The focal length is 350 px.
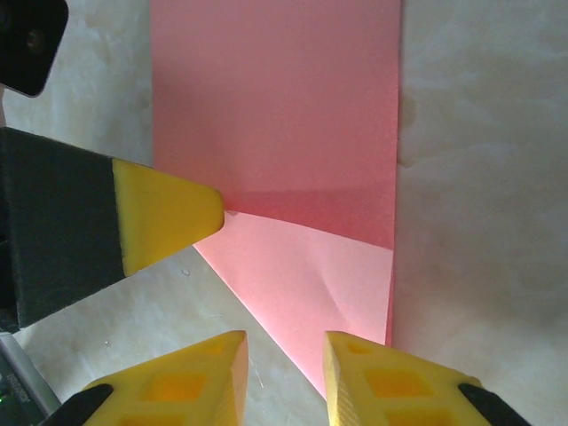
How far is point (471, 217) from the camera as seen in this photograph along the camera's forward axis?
11.8 cm

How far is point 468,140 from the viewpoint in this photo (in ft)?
0.39

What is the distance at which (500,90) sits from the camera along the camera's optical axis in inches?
4.41

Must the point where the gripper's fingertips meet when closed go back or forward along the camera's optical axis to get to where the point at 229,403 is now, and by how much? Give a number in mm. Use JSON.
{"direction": "back", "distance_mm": 25}

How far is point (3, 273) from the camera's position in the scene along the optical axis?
0.310 ft

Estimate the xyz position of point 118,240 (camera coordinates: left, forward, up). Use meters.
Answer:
(0.049, 0.103, -0.007)

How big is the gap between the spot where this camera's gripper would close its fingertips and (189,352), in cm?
2.8

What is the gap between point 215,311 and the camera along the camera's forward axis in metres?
0.19

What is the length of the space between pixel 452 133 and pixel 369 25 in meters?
0.06

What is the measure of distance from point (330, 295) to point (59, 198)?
10.5 cm

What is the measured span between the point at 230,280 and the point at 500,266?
0.12 meters

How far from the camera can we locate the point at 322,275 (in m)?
0.15

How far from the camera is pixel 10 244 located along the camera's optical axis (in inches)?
3.63

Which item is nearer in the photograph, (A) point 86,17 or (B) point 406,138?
(B) point 406,138

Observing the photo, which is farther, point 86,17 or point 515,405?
point 86,17

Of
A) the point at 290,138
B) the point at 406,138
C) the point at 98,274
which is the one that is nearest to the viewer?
the point at 98,274

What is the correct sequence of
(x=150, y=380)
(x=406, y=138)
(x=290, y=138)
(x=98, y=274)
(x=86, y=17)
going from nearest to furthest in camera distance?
(x=150, y=380) → (x=98, y=274) → (x=406, y=138) → (x=290, y=138) → (x=86, y=17)

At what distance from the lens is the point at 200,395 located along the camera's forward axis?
0.06 metres

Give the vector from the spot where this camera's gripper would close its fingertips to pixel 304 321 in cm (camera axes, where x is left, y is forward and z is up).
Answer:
(-0.9, 6.3, -1.2)

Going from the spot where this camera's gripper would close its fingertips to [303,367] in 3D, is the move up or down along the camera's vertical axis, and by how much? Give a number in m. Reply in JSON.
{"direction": "down", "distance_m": 0.033}

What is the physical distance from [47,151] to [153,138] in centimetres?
12.4

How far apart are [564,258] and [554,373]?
0.117 feet

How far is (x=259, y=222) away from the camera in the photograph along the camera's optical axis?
0.17m

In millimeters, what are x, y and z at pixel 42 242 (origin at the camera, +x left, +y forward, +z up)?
(67, 96, -7)

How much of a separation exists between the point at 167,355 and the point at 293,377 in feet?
0.33

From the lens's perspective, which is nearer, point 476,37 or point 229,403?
point 229,403

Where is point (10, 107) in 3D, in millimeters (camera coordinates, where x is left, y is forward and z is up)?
(271, 341, 108)
